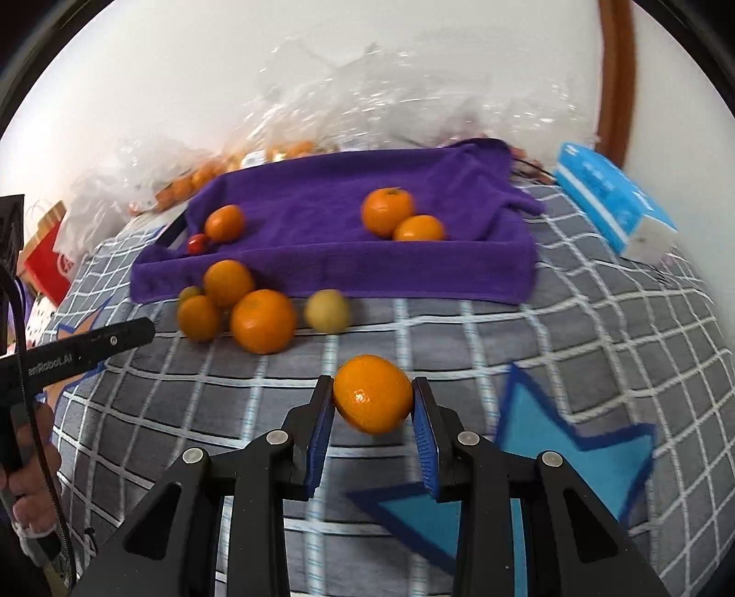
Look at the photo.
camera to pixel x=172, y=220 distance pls 33.0cm or so.
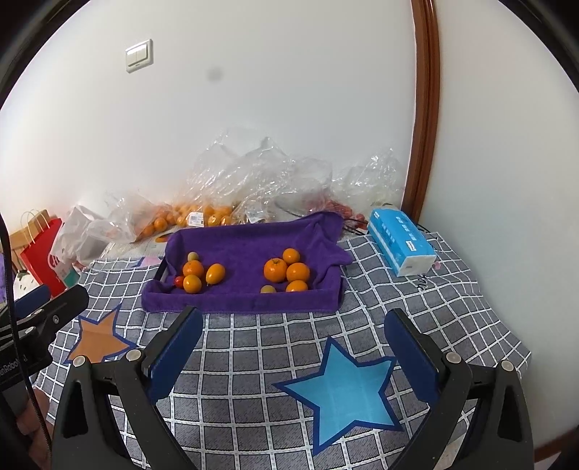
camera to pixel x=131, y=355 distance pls 6.0cm or so.
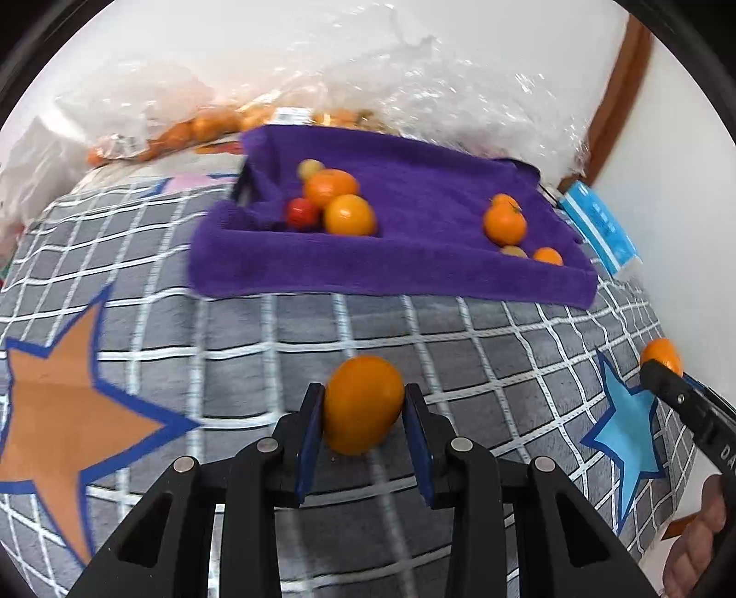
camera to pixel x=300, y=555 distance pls 8.2cm or so.
